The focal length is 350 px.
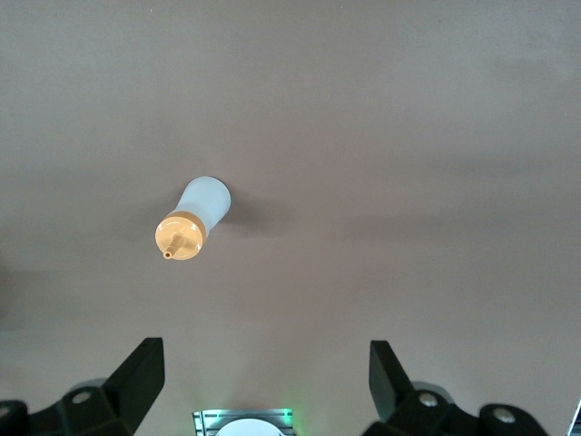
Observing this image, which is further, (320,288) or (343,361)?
(343,361)

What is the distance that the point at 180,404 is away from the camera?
681 millimetres

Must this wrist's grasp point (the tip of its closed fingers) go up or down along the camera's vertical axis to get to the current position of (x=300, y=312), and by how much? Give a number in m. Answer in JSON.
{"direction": "down", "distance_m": 0.103}

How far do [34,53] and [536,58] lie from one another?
67.9cm

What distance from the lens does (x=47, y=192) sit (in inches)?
20.91

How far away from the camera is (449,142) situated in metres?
0.514

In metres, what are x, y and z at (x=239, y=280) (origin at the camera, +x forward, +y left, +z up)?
(0.588, 0.089, -0.101)

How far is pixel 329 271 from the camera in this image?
0.584 m

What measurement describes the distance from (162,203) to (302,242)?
0.226 m

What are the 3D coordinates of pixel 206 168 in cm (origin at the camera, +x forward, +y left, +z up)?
(52.2, 12.8, 7.6)

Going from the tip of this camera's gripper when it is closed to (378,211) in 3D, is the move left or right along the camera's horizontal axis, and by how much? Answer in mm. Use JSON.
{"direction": "right", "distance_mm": 144}

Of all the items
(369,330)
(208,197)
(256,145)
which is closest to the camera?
(208,197)

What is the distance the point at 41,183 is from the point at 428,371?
736 mm

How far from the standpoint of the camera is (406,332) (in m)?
0.629

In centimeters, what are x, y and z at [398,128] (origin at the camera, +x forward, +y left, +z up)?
(50.6, -15.2, 13.1)

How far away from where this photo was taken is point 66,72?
1.556ft

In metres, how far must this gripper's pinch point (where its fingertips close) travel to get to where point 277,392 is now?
0.580

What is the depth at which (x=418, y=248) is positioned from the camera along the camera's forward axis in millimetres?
572

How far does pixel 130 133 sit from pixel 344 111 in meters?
0.309

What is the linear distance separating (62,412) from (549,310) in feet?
2.439

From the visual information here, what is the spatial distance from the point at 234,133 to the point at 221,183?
7.5cm

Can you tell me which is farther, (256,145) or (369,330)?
(369,330)

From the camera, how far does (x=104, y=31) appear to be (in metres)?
0.458

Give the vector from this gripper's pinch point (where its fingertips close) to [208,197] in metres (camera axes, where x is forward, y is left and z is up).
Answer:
(0.307, 0.102, 0.089)

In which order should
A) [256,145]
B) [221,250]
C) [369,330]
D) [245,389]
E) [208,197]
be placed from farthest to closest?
[245,389], [369,330], [221,250], [256,145], [208,197]

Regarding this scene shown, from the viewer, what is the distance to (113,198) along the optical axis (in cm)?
53.6

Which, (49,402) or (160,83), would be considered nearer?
(160,83)
